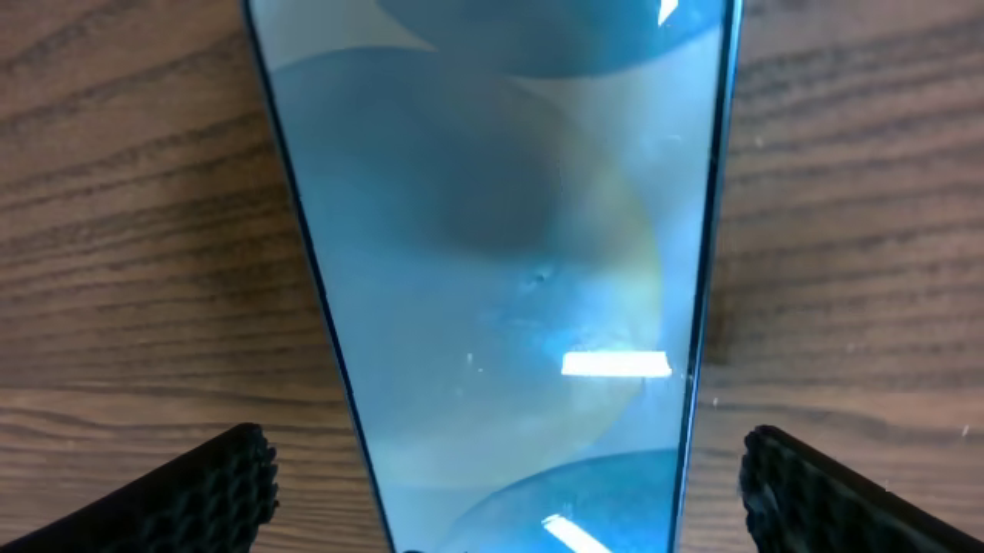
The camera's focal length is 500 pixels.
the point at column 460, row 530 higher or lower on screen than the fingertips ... lower
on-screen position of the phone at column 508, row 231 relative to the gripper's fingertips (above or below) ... above
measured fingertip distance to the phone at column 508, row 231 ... 4 centimetres
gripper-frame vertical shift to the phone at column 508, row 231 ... up: 4 centimetres
